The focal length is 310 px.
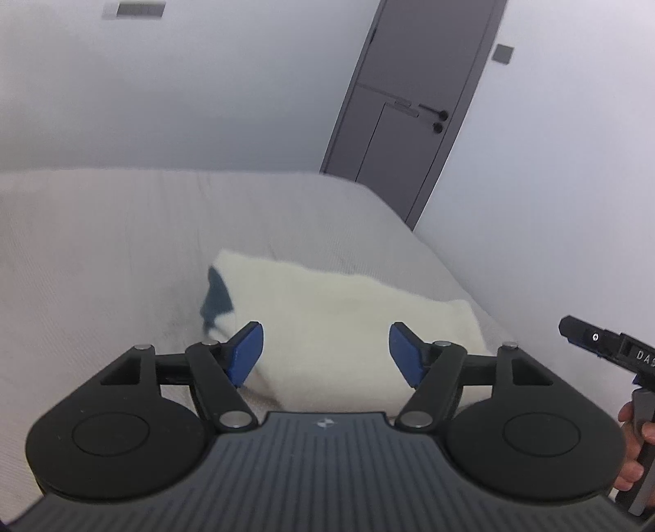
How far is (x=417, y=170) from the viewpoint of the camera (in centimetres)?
137.1

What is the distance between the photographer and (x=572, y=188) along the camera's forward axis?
776 mm

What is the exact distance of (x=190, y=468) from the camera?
0.147ft

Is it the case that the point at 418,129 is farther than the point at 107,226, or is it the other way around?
the point at 418,129

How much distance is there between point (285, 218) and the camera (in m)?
0.726

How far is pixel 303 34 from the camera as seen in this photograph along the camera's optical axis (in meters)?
1.370

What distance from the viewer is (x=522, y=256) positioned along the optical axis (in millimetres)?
963

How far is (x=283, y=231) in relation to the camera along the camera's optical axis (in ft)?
2.213

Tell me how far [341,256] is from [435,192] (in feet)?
2.749

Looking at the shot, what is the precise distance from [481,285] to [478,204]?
1.083 feet

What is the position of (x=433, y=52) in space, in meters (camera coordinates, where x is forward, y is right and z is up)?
(1.180, 0.522, 1.065)

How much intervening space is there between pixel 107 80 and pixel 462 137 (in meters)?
1.714

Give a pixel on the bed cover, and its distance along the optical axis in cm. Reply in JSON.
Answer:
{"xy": [102, 254], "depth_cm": 42.3}

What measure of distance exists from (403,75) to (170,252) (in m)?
1.484

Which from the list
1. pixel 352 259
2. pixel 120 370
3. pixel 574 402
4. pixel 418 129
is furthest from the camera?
pixel 418 129

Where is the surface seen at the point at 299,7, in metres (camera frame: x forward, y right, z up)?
(1.237, -0.161, 1.448)

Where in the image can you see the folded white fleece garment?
(339, 327)

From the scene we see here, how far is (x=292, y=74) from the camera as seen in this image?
1521 mm

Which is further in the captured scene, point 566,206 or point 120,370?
point 566,206
